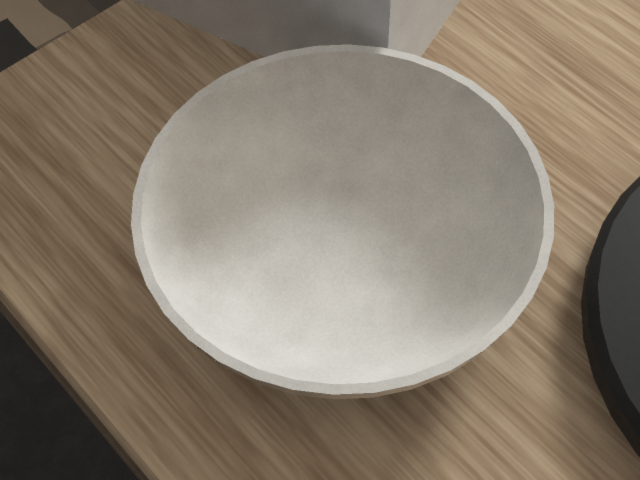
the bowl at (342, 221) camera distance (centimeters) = 34.0
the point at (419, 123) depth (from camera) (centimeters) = 34.6
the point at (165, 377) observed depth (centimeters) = 31.5
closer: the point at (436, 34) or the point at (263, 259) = point at (263, 259)
